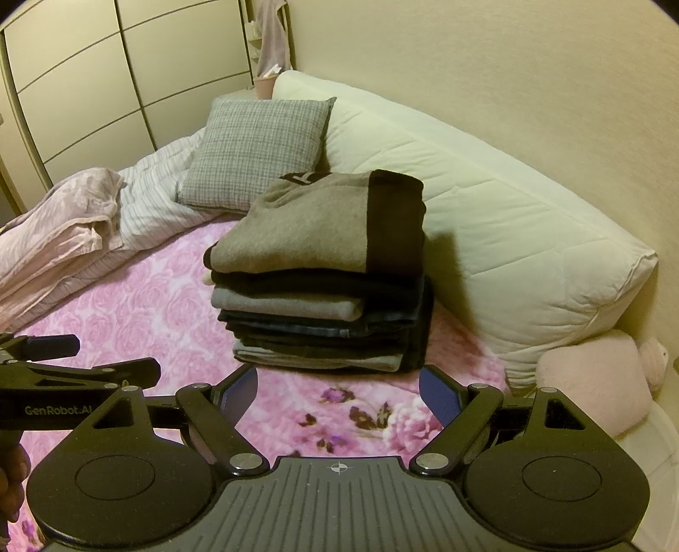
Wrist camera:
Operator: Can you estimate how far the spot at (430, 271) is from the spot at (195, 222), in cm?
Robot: 68.1 centimeters
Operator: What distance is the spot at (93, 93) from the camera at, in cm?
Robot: 127.7 centimeters
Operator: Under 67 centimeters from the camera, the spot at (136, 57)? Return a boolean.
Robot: false
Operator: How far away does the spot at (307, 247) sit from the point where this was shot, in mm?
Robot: 375 millimeters
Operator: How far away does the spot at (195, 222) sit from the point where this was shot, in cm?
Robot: 86.5 centimeters
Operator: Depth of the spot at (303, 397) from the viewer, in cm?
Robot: 43.6 centimeters
